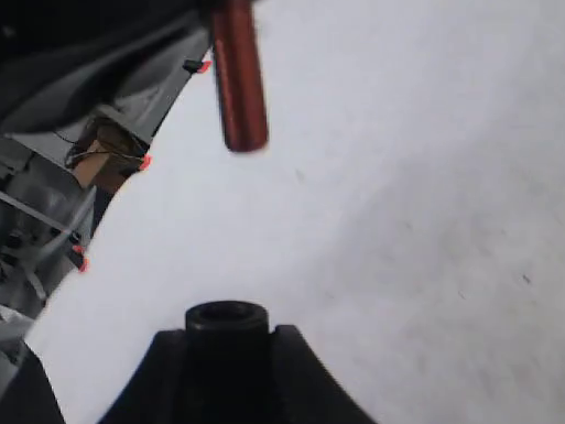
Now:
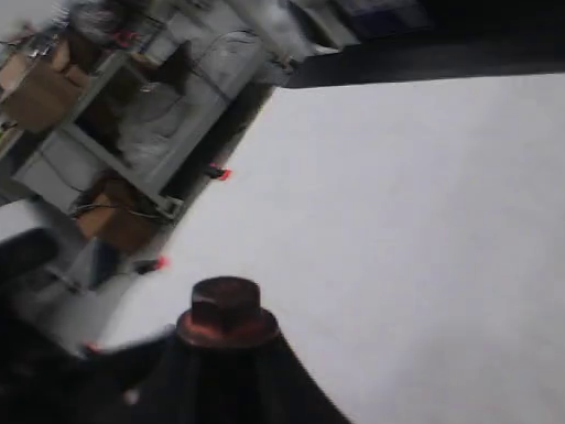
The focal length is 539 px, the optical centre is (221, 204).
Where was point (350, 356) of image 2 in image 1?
[333, 191]
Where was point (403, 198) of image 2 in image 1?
[379, 34]
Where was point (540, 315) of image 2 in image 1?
[522, 104]
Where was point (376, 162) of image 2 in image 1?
[350, 8]
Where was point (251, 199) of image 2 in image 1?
hidden
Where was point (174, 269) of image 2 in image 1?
[156, 161]
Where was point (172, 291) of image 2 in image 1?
[156, 181]
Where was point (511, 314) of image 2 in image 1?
[493, 111]
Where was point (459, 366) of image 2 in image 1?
[442, 171]
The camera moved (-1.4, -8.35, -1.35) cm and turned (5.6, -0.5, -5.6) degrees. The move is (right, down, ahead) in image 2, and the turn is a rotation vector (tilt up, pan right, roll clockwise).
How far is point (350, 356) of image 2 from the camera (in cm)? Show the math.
Same point in image 1: (333, 191)
Lens distortion: small
Without the rotation = (333, 191) rotated by (-5.6, 0.5, 5.6) degrees = (336, 255)
Shift in y = 255 - 356 = -101 px
Pixels from centre = 255 - 204 = 51 px
Depth = (focal length × move down - pixels from centre × move ahead) / shift = (539 × (-8.35) - 51 × (-1.35)) / (-101) = (-4500.65 - (-68.85)) / (-101) = -4431.8 / (-101) = 43.9 cm
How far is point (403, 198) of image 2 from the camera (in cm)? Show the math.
Same point in image 1: (379, 34)
Lens distortion: small
Without the rotation = (379, 34) rotated by (-5.6, 0.5, 5.6) degrees = (393, 106)
Shift in y = 106 - 198 = -92 px
Pixels from centre = 106 - 204 = -98 px
Depth = (focal length × move down - pixels from centre × move ahead) / shift = (539 × (-8.35) - (-98) × (-1.35)) / (-92) = (-4500.65 - 132.3) / (-92) = -4632.95 / (-92) = 50.4 cm
